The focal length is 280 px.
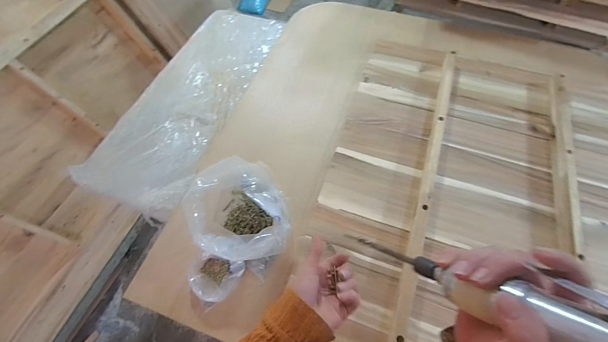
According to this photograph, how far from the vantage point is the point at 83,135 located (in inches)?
45.62

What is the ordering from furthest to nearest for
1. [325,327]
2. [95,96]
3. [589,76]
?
[95,96], [589,76], [325,327]

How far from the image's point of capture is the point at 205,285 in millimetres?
538

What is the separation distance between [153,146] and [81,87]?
0.605m

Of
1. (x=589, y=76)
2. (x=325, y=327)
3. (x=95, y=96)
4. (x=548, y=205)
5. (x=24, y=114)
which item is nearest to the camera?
(x=325, y=327)

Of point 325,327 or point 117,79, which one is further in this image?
point 117,79

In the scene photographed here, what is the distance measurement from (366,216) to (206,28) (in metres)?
0.919

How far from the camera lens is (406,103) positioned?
2.478 feet

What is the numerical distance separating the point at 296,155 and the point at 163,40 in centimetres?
107.7

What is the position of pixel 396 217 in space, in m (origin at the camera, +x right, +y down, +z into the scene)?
(0.195, 0.098, 0.601)

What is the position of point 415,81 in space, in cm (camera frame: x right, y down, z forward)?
(30.9, -25.0, 79.0)

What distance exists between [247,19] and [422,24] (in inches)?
24.57

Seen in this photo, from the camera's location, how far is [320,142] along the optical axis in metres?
0.729

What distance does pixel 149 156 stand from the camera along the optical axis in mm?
775

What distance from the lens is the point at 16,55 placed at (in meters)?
0.946

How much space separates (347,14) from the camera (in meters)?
0.909

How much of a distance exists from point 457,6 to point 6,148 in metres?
1.642

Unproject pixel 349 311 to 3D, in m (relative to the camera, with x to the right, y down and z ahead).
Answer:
(0.059, 0.182, 0.368)

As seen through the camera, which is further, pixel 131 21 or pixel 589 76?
pixel 131 21

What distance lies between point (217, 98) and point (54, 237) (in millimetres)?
860

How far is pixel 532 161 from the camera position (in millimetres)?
654

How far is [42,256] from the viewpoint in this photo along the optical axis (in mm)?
1059

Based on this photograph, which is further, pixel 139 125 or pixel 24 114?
pixel 24 114
